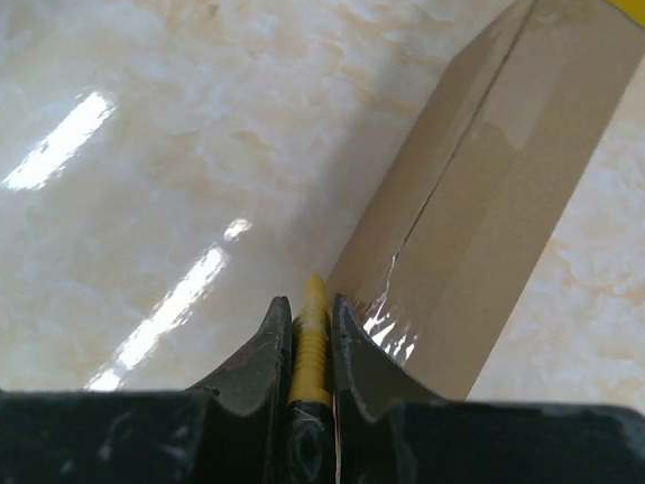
The scene depth at point 633,266 is twenty-eight centimetres.
Relative to the camera, point 71,320 is deeper than point 454,305 by seven centimetres.
Taking depth into account, point 71,320 and point 544,272 are twenty-seven centimetres apart.
The distance from the camera to point 581,359 is twenty-seven centimetres.
Point 581,359 and point 633,266 are seven centimetres apart.
In this image, the depth of point 97,192 is roughly twenty-three centimetres.
Point 544,272 is at a depth of twenty-seven centimetres.
